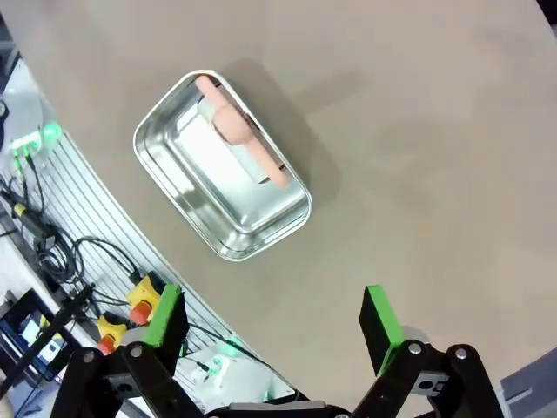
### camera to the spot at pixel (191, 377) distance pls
75.9cm

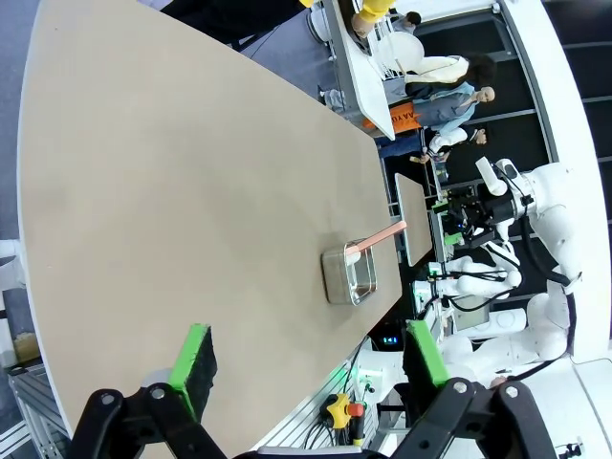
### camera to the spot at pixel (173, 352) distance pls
33.1cm

